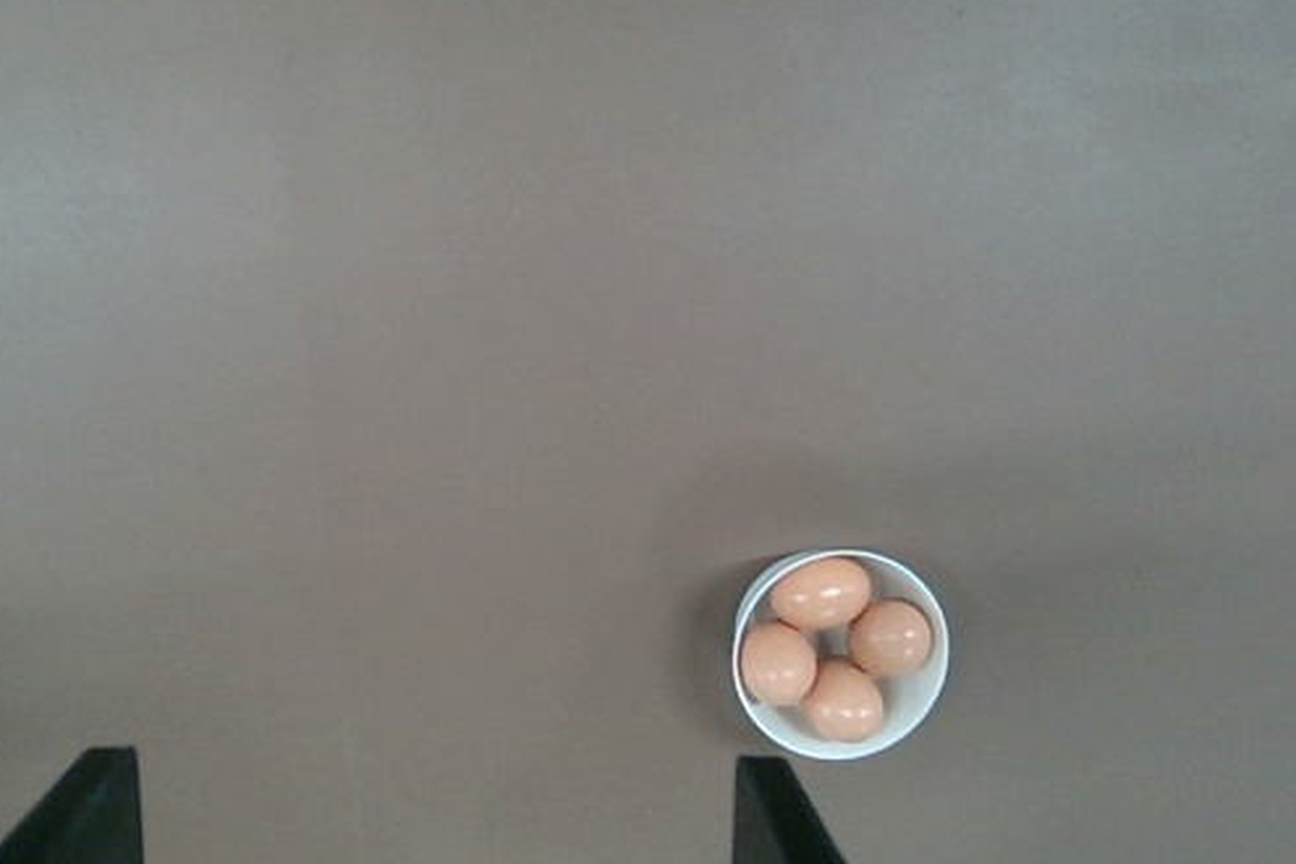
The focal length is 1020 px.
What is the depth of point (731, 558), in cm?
58.3
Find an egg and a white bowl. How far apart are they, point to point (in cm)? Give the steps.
Egg: at (815, 598), depth ≈ 53.7 cm
White bowl: at (909, 697), depth ≈ 55.6 cm
Gap across the image ≈ 8.2 cm
Depth gap = 55.6 - 53.7 = 1.9 cm
Straight-line distance = sqrt(gap across the image^2 + depth gap^2) = sqrt(8.2^2 + 1.9^2) = 8.4 cm
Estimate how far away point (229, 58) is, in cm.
54.9
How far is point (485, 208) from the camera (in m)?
0.56
